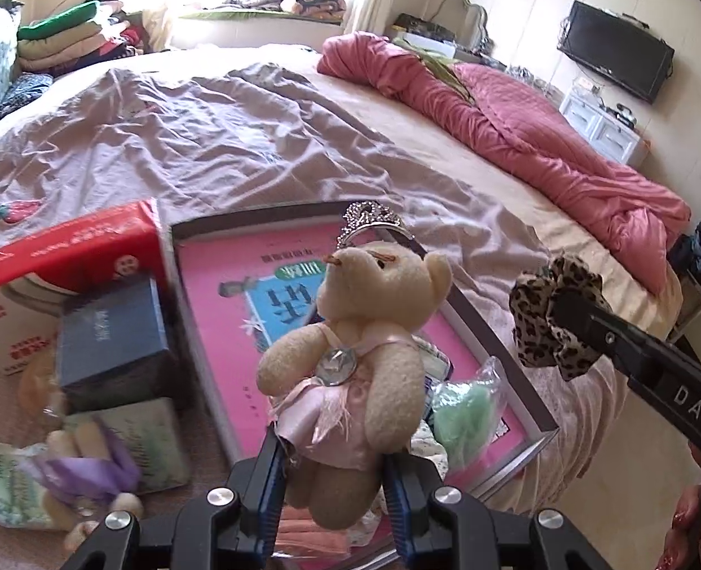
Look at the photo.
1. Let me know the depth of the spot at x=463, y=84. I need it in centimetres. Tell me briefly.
98.7 cm from the camera.
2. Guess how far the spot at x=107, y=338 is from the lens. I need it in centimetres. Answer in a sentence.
The depth is 16.2 cm.
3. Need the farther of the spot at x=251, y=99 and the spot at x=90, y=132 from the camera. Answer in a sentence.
The spot at x=251, y=99, it's more distant.
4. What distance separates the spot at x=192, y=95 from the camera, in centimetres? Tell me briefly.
65.2 cm from the camera.
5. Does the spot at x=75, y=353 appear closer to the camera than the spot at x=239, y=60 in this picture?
Yes
